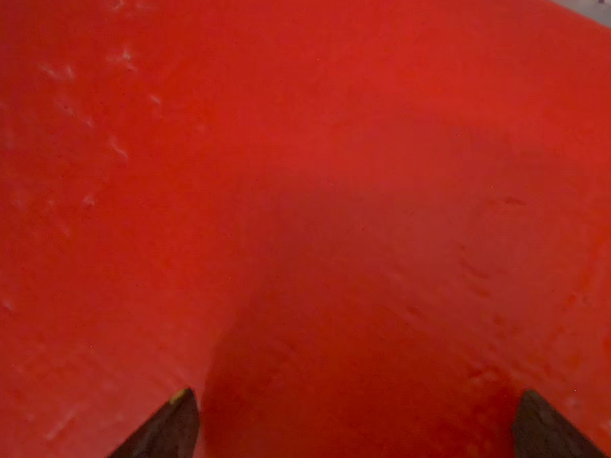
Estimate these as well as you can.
1. Estimate the camera's range to the surface at <569, 200>. Answer in mm.
110 millimeters, roughly.
2. Estimate the camera's range to the surface at <501, 47>. Answer in mm.
132 millimeters, roughly.
3. Estimate the camera's range to the surface at <130, 72>. Answer in mm.
142 millimeters, roughly.
4. Estimate the camera's range to the surface at <254, 72>. Answer in mm.
138 millimeters, roughly.
5. Estimate the camera's range to the surface at <133, 142>. Answer in mm.
133 millimeters, roughly.
6. Estimate the camera's range to the surface at <139, 167>. Answer in mm.
130 millimeters, roughly.
7. What depth would a depth sensor at the camera report for the surface at <547, 193>, in mm?
112 millimeters.
